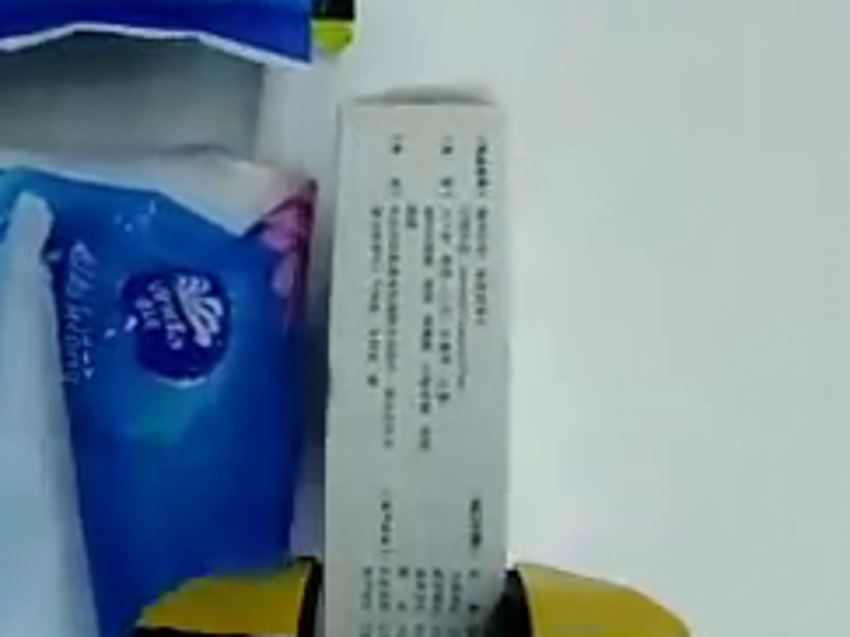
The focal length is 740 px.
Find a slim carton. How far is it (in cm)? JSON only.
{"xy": [418, 439], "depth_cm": 11.1}
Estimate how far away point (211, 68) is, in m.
0.17
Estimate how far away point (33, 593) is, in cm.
8.6
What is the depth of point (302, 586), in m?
0.10
